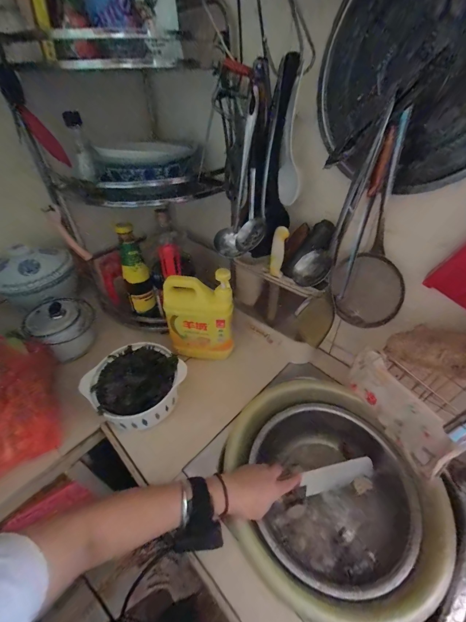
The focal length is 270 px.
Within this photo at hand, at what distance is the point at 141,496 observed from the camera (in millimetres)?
364

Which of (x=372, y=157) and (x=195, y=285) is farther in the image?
(x=195, y=285)

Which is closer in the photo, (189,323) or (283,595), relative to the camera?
(283,595)

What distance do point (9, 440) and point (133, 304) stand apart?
14.34 inches

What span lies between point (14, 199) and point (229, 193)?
0.47m

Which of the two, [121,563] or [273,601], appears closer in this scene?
[273,601]

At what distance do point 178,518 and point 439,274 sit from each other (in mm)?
502

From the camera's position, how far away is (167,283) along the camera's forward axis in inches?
21.15

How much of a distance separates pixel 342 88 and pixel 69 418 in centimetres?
72.7

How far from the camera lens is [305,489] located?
511mm

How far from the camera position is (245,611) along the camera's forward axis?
37.4 centimetres

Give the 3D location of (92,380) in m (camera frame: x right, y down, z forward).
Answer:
(-0.279, 0.138, 0.539)

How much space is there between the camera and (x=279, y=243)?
1.713 ft

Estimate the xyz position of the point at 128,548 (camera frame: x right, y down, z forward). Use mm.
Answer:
(-135, 307, 351)

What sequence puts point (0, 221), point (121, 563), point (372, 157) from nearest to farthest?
point (372, 157)
point (121, 563)
point (0, 221)

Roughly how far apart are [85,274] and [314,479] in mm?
753

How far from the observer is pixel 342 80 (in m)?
0.38

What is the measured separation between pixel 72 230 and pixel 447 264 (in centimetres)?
77.2

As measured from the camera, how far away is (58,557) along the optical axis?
30.5cm

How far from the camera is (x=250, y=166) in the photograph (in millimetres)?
455

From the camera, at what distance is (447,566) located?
396 mm

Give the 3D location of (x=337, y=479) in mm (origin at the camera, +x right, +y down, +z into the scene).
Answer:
(207, 333, 538)

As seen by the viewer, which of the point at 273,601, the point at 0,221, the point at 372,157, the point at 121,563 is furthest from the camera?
the point at 0,221
